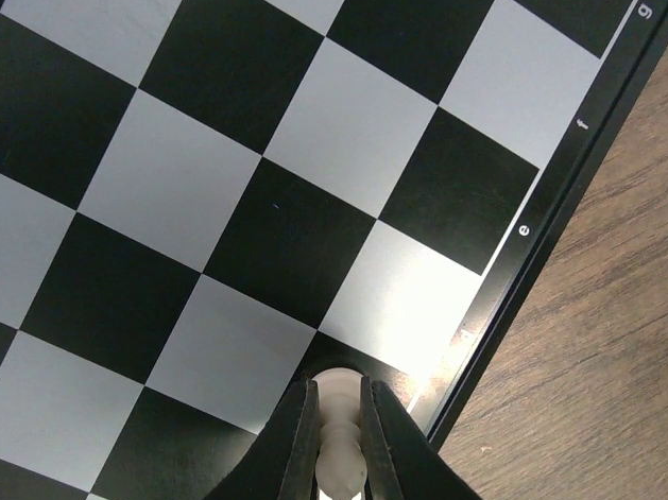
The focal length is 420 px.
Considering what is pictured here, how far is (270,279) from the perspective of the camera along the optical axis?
0.336 ft

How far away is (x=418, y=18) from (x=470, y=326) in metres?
0.078

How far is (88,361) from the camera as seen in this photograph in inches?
3.94

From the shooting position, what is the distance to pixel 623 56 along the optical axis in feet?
0.348

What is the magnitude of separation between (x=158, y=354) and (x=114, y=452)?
0.028 m

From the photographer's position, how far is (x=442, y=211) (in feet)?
0.344

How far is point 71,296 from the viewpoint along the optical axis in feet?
0.322

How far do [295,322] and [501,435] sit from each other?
8.2cm

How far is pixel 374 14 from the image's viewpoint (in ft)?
0.323

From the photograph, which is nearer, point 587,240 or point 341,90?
point 341,90

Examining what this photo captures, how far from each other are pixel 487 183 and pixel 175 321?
0.085 m

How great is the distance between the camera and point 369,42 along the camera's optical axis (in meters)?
0.099

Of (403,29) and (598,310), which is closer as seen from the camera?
(403,29)

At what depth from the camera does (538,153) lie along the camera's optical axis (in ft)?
0.348

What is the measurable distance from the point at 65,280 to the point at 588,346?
152 millimetres

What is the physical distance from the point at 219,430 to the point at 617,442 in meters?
0.130

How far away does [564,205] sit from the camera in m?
0.108

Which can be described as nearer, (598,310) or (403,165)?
(403,165)

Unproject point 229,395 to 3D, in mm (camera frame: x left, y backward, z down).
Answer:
(26, -104, 37)

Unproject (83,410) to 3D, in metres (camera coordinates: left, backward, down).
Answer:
(0.062, -0.101, 0.039)

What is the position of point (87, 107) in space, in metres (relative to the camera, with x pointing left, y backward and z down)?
(0.056, -0.094, -0.032)
